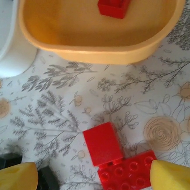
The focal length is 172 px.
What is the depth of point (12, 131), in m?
0.24
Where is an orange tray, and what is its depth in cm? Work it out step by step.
Position in the image: (103, 48)
Endpoints: (22, 32), (169, 32)
Apparent size = 169 - 22 = 147 px
Actual size ≈ 14.1 cm
Depth = focal length × actual size / apparent size = 172 × 14.1 / 147 = 16.5 cm
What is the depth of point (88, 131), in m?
0.18
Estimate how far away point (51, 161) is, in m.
0.22
